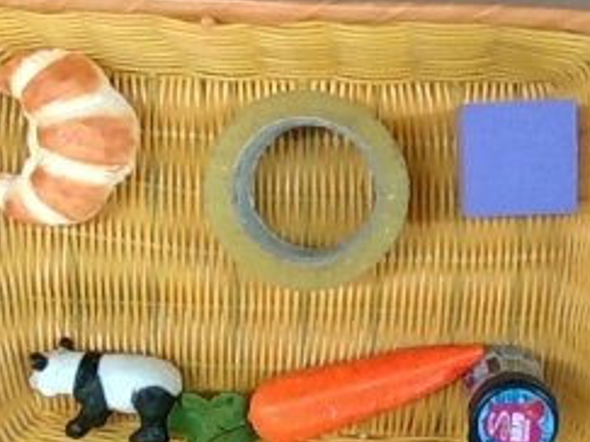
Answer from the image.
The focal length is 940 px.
To get the orange-and-white striped croissant-shaped toy sliding toward the tape, which side of it do I hit, left or right, camera view?
Left.
If the image were wrongly displayed as its mirror image, which way would one look from the orange-and-white striped croissant-shaped toy to find the tape, right or left?
Left.
To get the basket at (137, 280) more centred, should the arm rotate the camera a bit left?
Yes.
If the camera panned left, would the basket at (137, 280)'s distance from the centre of the view grow?
No.
Would the basket at (137, 280) overhang the gripper less than the tape does?
No.
